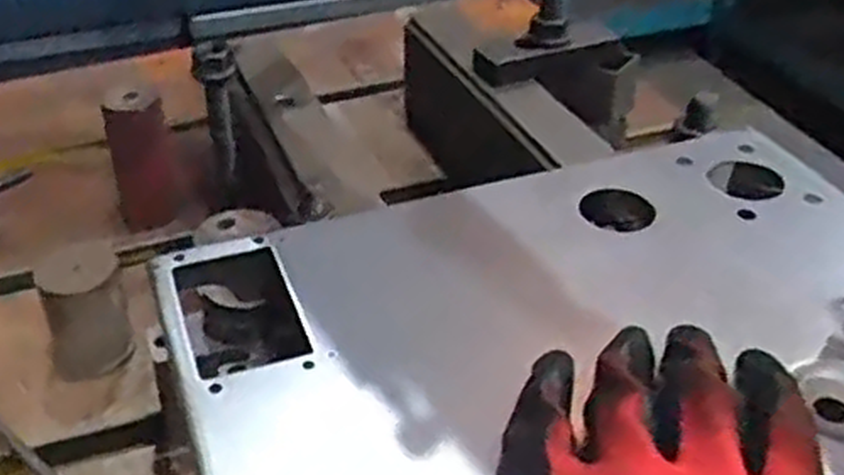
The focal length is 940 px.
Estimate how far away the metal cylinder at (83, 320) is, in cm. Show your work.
Endpoints: (70, 245), (101, 377)
True size ≈ 7.6 cm
Apparent size = √((101 - 70)² + (377 - 245)²) = 136 px
Distance from the camera = focal length · true size / apparent size = 940 · 7.6 / 136 = 52.5 cm
